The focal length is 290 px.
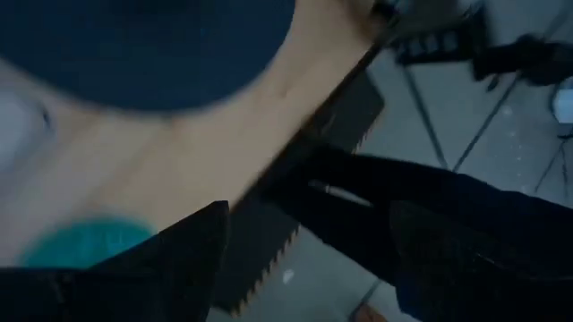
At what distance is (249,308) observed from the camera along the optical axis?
1614mm

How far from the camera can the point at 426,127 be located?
2128 mm

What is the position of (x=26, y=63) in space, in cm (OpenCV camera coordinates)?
(-25.0, -9.5, 27.4)

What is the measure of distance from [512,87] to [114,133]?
3.38 metres

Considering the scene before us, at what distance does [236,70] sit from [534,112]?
383.8cm

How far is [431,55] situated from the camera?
0.69 metres

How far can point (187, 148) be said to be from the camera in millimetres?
376

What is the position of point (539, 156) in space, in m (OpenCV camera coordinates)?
(2.991, -0.094, 3.418)

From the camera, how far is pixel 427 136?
2160mm

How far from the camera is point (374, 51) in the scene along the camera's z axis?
505mm

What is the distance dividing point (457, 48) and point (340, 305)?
1.89 m

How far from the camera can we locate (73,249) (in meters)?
0.33

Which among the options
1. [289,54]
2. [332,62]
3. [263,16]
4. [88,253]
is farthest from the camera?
[332,62]

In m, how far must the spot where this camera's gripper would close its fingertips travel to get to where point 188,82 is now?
0.30

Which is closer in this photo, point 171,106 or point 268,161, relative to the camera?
point 171,106

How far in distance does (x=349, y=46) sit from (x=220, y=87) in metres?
0.24

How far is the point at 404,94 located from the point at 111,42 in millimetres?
1903

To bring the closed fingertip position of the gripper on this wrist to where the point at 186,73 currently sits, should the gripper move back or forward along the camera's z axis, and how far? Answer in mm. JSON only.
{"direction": "forward", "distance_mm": 244}

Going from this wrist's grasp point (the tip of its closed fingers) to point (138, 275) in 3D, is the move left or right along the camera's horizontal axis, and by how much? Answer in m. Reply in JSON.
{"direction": "left", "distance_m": 0.039}

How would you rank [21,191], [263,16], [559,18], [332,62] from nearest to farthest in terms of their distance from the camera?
[21,191]
[263,16]
[332,62]
[559,18]

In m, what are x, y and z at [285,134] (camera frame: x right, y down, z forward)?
(-0.005, -0.046, 0.454)

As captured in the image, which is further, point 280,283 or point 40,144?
point 280,283

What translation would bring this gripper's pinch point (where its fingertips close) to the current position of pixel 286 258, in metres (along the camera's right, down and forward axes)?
(-0.019, 0.533, 1.574)

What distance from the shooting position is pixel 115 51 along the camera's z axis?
309mm

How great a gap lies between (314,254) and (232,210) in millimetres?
1473

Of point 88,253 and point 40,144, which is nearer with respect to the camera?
point 40,144

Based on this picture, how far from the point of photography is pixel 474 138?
2.54 meters
